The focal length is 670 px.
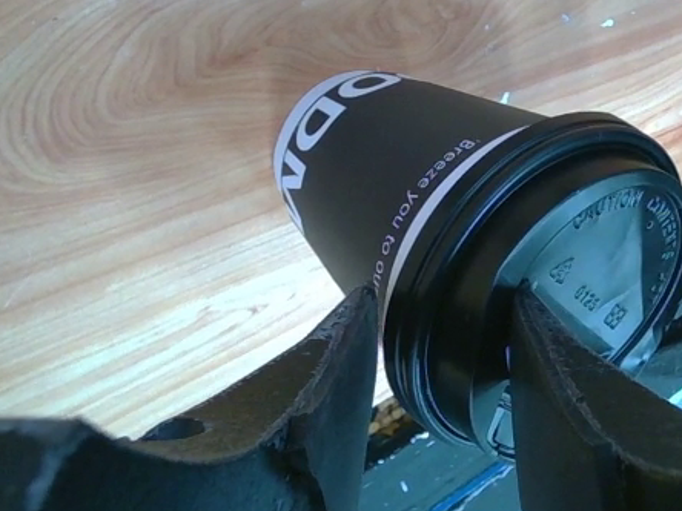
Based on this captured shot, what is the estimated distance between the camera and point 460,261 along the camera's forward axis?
0.14 m

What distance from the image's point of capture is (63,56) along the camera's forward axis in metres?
0.19

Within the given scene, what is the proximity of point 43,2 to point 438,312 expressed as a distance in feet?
0.42

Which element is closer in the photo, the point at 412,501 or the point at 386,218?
the point at 386,218

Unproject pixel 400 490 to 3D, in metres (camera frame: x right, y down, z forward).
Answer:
(0.032, 0.121, 0.347)

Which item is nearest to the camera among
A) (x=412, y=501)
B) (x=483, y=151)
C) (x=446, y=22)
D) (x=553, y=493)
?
(x=553, y=493)

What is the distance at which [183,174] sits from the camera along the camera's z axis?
0.714 feet

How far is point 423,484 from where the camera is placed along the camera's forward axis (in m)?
0.35

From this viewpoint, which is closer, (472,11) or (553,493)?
(553,493)

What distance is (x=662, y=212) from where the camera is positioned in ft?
0.48

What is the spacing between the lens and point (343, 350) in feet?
0.34

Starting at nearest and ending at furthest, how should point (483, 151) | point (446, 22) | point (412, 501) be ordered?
1. point (483, 151)
2. point (446, 22)
3. point (412, 501)

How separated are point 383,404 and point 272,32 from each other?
19.8cm

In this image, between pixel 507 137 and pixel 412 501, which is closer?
pixel 507 137

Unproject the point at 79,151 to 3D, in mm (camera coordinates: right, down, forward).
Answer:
(-73, -30, 201)

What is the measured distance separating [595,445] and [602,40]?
0.25 metres

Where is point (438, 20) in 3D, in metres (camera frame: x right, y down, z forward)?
(0.035, -0.084, 0.231)

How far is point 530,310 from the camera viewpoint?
12.0cm

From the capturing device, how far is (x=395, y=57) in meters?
0.23

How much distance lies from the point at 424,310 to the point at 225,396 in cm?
5.9

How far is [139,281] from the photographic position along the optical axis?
8.99 inches

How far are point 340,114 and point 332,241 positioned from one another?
1.63 inches

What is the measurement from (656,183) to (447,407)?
69 mm
